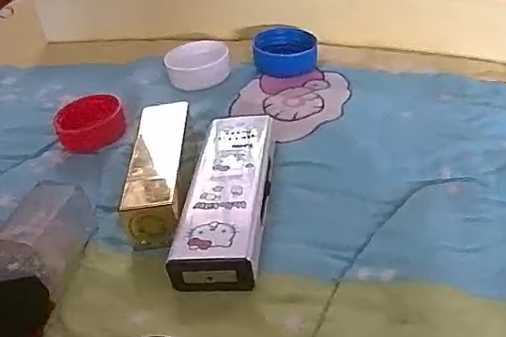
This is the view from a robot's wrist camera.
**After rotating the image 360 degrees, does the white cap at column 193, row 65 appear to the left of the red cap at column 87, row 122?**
No

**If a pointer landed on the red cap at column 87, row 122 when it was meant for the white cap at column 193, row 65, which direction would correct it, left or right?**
Right

